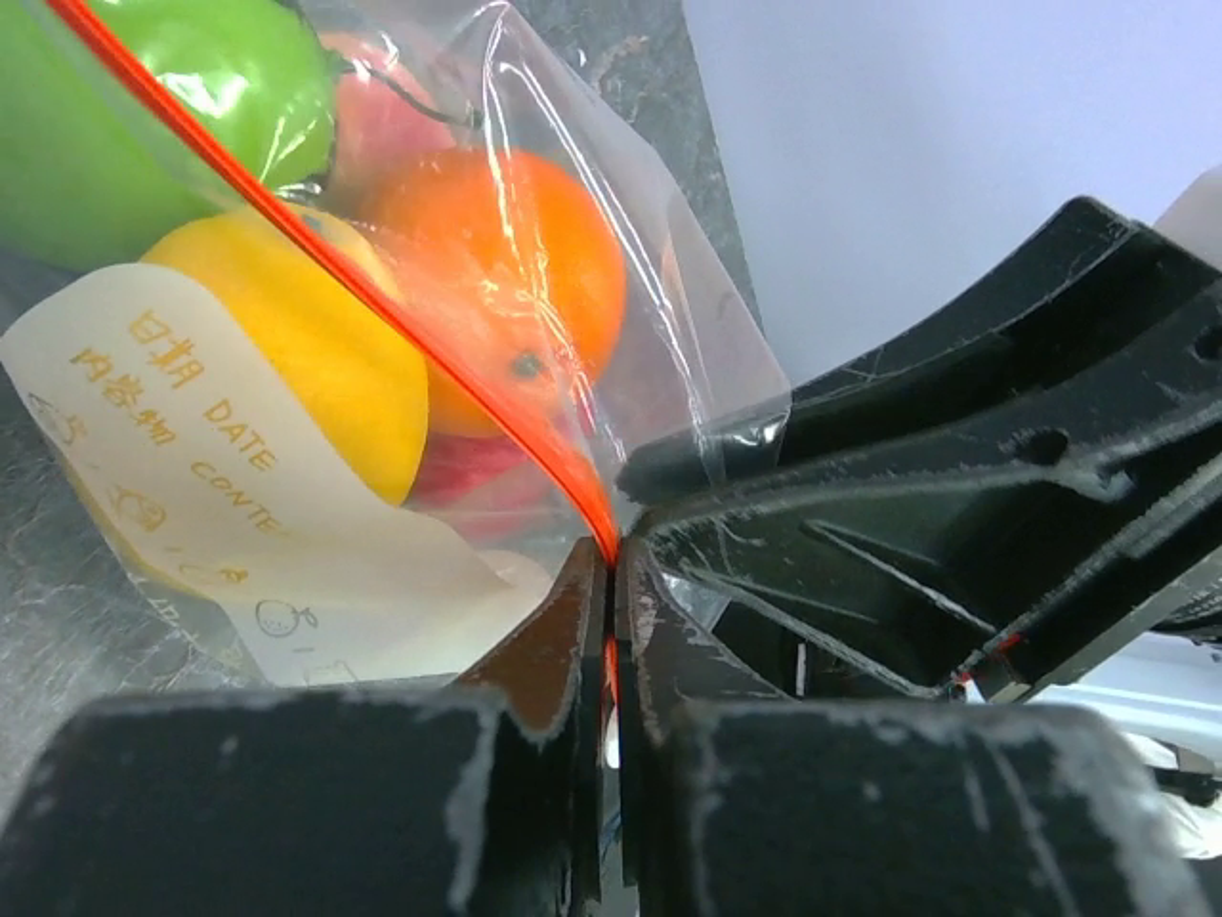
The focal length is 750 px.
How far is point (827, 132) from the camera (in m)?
0.596
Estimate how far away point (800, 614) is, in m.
0.164
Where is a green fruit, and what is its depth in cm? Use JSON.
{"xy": [100, 180], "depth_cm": 15.8}
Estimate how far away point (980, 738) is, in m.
0.033
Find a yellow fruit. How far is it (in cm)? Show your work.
Position in the image: (354, 373)
Endpoints: (279, 372), (354, 298)
Apparent span = √((354 - 279)² + (372 - 298)²) = 105 px
Actual span ≈ 2.2 cm
Depth = focal length × actual span / apparent span = 750 × 2.2 / 105 = 15.7 cm
